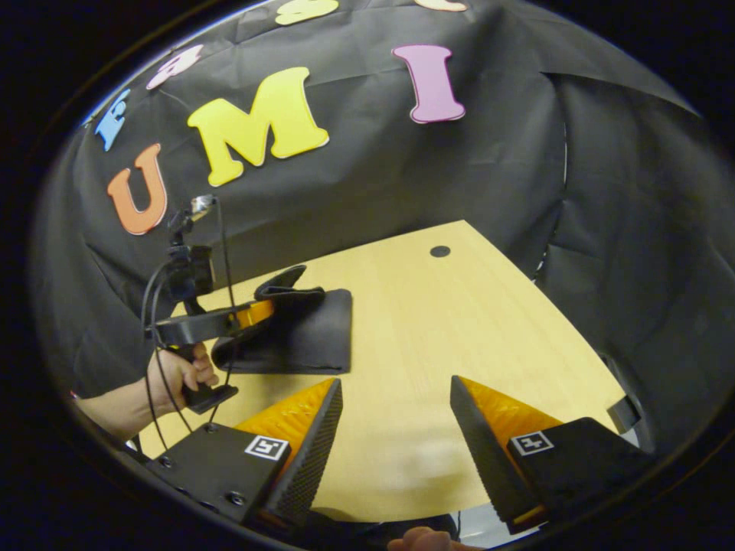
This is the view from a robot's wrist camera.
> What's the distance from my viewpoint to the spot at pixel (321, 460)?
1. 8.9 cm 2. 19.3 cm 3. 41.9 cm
1
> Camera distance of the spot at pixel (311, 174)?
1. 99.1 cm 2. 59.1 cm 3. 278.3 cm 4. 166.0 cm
2
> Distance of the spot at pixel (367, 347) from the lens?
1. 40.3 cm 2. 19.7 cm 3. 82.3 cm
1
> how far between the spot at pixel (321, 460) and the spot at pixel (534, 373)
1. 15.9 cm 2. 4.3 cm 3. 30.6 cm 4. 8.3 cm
3
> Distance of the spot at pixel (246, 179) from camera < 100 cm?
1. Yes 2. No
1
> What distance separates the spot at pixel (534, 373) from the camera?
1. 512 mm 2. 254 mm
2
